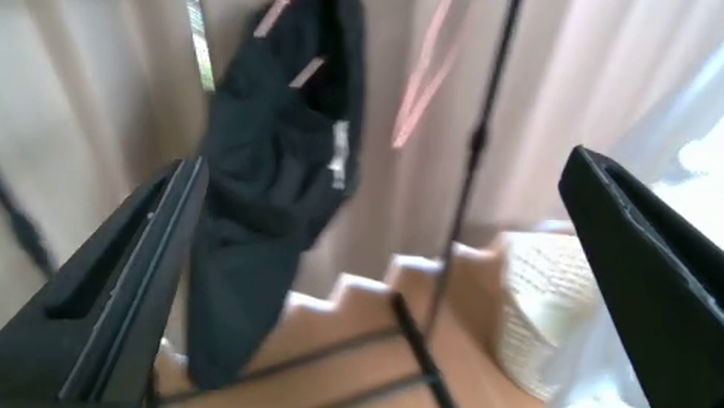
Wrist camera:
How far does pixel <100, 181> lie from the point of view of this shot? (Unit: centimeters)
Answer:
98.8 centimeters
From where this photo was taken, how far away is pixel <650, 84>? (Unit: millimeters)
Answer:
1403 millimeters
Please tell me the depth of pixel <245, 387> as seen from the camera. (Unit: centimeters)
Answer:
140.1 centimeters
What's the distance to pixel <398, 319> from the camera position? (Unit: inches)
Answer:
62.0 inches
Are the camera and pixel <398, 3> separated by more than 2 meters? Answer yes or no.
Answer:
No
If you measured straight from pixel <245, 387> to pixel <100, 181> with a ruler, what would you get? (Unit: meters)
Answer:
0.722 meters
